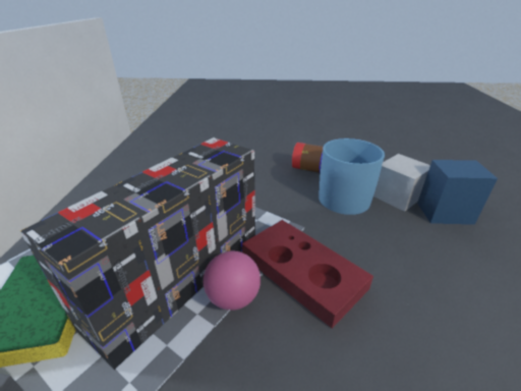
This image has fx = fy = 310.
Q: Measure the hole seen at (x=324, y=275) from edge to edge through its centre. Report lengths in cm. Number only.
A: 3.4
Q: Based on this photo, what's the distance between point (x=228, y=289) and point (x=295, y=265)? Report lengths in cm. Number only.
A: 8.7
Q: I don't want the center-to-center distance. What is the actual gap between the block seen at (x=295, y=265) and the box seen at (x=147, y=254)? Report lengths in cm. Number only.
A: 0.6
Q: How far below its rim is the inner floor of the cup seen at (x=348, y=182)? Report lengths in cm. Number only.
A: 8.0
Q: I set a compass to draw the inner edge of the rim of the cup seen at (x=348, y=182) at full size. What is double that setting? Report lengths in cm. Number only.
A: 7.9
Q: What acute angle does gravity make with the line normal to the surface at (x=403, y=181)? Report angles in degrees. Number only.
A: 89
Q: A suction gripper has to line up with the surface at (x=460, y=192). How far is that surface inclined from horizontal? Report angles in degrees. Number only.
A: 90
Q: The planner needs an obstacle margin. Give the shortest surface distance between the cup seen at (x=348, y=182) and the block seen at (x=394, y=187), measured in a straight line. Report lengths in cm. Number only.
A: 0.6
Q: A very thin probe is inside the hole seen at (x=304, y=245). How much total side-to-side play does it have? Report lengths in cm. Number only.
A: 1.5
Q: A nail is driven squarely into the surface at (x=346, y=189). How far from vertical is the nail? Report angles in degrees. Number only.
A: 88
